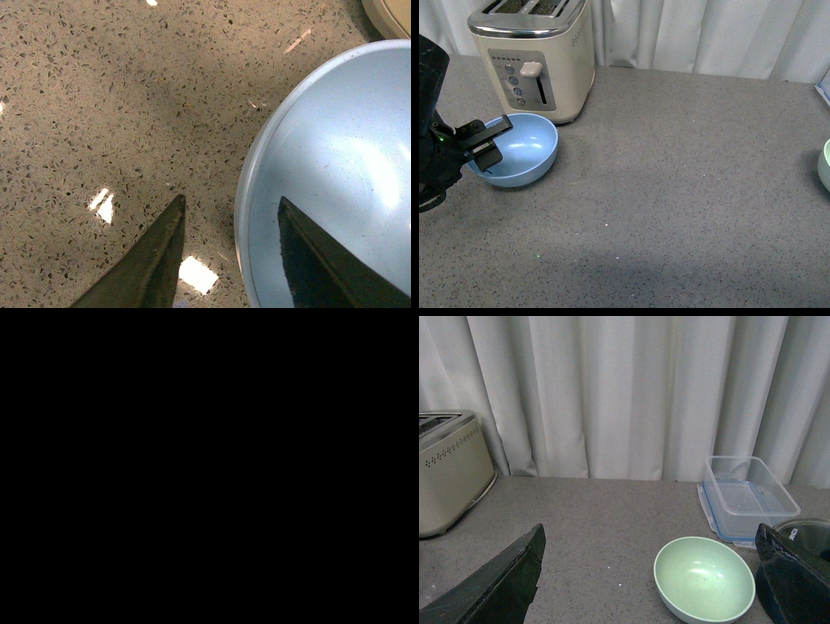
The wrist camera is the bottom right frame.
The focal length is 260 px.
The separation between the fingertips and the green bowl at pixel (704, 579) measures 35.6 centimetres.
